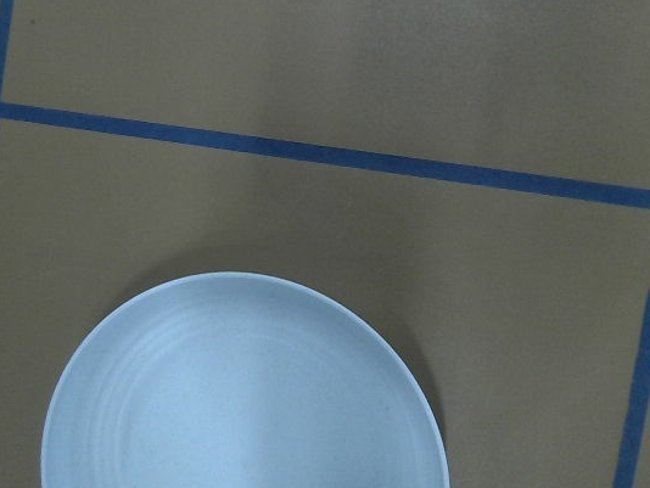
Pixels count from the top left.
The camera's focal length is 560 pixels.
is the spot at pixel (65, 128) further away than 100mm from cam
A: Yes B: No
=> A
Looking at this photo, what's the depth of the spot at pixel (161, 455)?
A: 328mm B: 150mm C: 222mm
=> A
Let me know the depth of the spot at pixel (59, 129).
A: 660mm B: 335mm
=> B
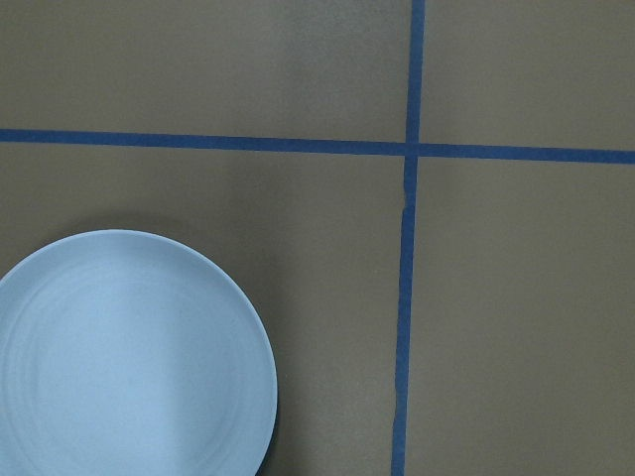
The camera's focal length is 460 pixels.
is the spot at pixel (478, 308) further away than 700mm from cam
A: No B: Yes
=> A
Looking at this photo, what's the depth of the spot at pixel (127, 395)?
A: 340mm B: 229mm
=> A
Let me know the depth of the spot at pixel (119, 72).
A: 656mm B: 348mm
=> B
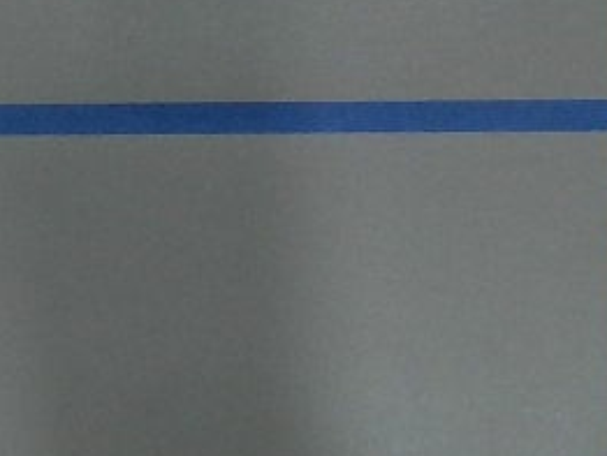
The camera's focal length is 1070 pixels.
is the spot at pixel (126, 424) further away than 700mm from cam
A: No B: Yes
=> A
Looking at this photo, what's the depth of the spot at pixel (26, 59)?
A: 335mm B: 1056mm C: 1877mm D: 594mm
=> A
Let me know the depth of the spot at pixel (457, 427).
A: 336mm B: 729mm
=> A
